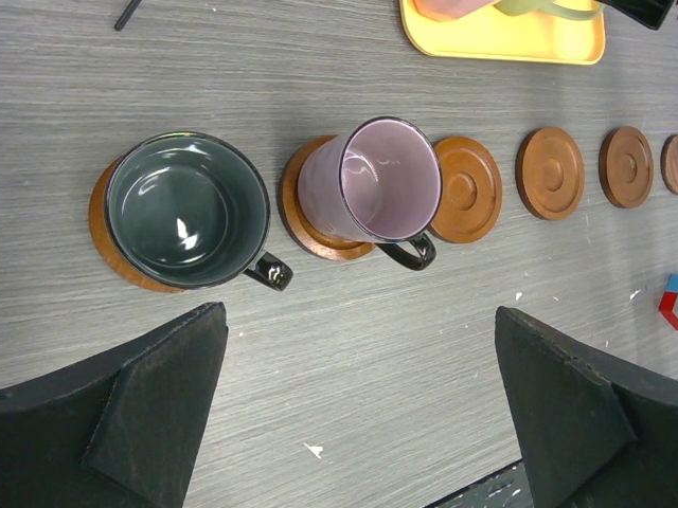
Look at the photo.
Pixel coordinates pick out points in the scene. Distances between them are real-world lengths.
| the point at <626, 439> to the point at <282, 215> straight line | 33.2 cm. |
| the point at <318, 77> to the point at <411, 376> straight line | 29.3 cm. |
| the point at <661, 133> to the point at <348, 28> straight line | 51.8 cm. |
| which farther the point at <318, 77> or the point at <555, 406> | The point at <318, 77>. |
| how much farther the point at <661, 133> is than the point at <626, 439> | 56.9 cm. |
